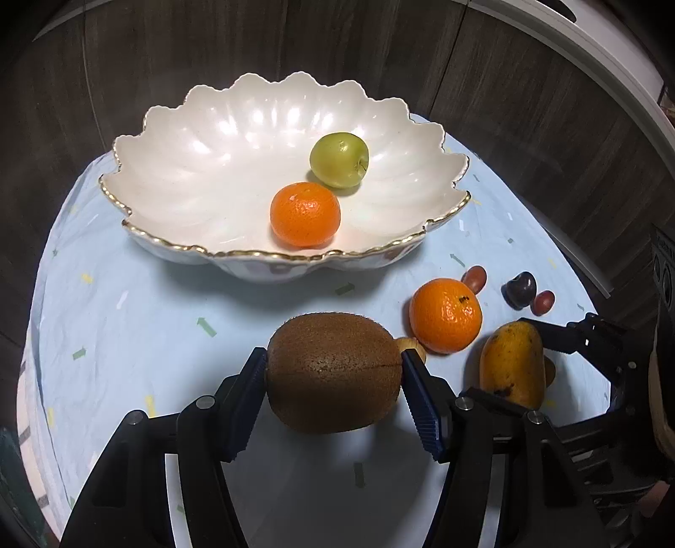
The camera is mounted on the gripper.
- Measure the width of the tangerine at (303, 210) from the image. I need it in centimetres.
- 4.4 centimetres, roughly.
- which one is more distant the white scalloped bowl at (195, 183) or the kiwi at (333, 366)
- I'd go with the white scalloped bowl.
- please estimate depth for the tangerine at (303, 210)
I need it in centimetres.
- Around 14.4 centimetres.
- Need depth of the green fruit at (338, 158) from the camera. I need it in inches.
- 6.9 inches.
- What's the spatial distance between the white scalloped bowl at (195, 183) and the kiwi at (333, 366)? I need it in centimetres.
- Around 19.8 centimetres.
